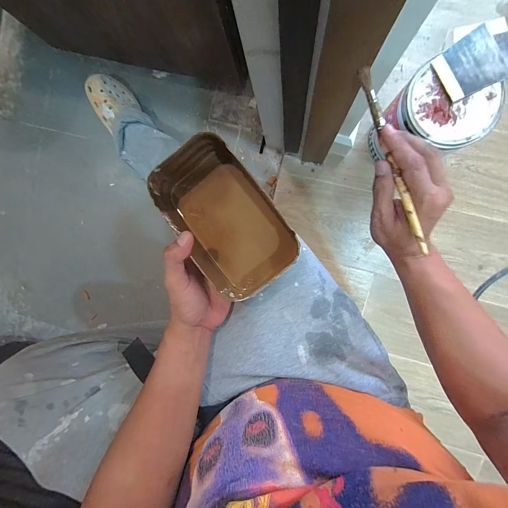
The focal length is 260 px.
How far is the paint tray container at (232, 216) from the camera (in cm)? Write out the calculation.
Opposite edges: (171, 154), (272, 281)
Physical size parallel to the image plane: about 19.6 cm
Apparent size = sqrt((272 - 171)^2 + (281 - 154)^2) = 162 px
Distance = focal length * physical size / apparent size = 260 * 19.6 / 162 = 31.5 cm
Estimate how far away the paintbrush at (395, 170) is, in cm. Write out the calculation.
Opposite edges: (362, 67), (423, 254)
Physical size parallel to the image plane: about 21.3 cm
Apparent size = sqrt((423 - 362)^2 + (254 - 67)^2) = 197 px
Distance = focal length * physical size / apparent size = 260 * 21.3 / 197 = 28.1 cm
